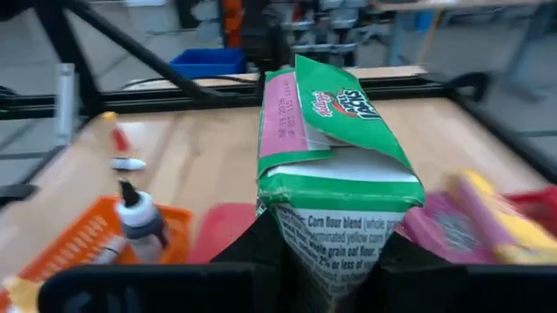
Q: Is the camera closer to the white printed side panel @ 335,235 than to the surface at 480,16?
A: Yes
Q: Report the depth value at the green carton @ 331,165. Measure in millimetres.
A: 71 millimetres
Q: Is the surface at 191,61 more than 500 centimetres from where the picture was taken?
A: No
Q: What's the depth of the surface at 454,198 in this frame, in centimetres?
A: 18.9 centimetres
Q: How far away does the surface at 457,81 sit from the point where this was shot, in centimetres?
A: 56.4 centimetres
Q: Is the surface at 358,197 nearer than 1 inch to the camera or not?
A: No
